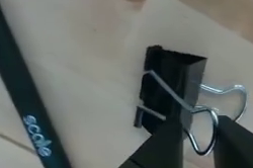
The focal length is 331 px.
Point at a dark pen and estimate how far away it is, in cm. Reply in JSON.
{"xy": [11, 89], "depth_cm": 12.4}
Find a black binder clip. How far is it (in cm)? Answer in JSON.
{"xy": [174, 87], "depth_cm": 11.5}
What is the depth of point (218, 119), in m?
0.103
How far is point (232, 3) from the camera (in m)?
0.113
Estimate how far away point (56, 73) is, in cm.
12.7
